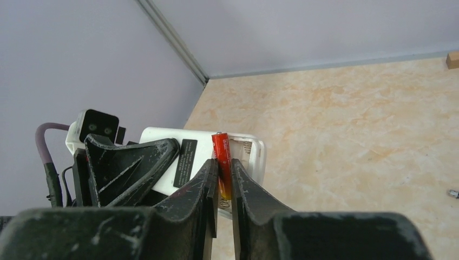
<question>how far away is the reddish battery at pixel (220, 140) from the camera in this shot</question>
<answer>Around 14.2 centimeters</answer>
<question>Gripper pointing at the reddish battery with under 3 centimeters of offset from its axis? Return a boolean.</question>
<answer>True</answer>
